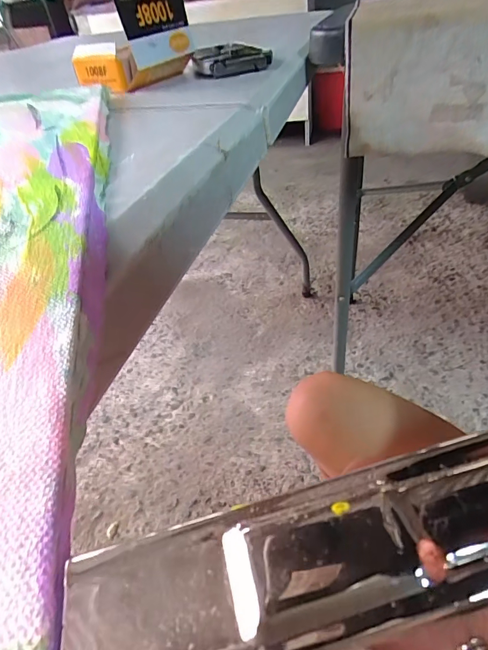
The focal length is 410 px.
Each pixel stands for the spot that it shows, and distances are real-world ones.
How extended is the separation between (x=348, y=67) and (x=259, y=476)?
0.731 meters

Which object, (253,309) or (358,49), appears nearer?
(358,49)

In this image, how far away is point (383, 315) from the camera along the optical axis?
1.237 meters

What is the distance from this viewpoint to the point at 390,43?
0.434 metres

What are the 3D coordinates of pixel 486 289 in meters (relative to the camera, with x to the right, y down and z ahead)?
(0.759, -0.112, 1.295)

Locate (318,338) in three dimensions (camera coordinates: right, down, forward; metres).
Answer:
(0.215, 0.040, 1.183)

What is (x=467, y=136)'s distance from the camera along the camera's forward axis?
1.527 feet

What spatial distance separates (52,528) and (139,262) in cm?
10.8

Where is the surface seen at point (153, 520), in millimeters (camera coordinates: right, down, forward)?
(-178, 387, 815)

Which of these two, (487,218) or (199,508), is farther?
(487,218)

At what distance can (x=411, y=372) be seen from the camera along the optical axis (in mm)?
1045

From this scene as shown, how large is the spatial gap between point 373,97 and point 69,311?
473mm

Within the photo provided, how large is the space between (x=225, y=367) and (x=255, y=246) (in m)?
0.715

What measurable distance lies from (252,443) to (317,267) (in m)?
0.772

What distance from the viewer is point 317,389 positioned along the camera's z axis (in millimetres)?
439

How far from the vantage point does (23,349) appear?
102 millimetres

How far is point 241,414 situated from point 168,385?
9.13 inches

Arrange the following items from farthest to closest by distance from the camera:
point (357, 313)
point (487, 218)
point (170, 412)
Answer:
point (487, 218) > point (357, 313) > point (170, 412)

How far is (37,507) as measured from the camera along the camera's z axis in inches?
2.79

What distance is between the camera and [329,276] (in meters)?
1.439

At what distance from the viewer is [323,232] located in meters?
1.712

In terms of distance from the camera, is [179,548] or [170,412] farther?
[170,412]

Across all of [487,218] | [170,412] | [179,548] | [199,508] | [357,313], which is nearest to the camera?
[179,548]
